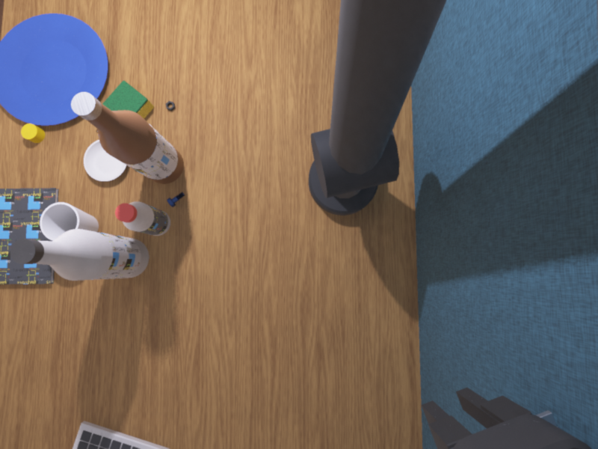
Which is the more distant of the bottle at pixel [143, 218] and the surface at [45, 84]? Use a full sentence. In terms of distance to the camera, between the bottle at pixel [143, 218] and the surface at [45, 84] the larger belongs to the surface at [45, 84].
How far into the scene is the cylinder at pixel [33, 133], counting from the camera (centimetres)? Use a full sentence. The camera's distance to the cylinder at pixel [33, 133] comes out to 78.7 cm.
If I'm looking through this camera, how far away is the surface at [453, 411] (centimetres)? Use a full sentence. The camera's distance to the surface at [453, 411] comes out to 59.1 cm.
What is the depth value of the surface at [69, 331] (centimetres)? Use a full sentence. The camera sees the surface at [69, 331] at a depth of 77.0 cm.
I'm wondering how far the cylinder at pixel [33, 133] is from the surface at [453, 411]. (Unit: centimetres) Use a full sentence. Measured point to point, the surface at [453, 411] and the cylinder at pixel [33, 133] are 88.6 cm apart.
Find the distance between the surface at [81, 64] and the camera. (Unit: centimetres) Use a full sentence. Relative to the camera, the surface at [81, 64] sits at a depth of 82.3 cm.
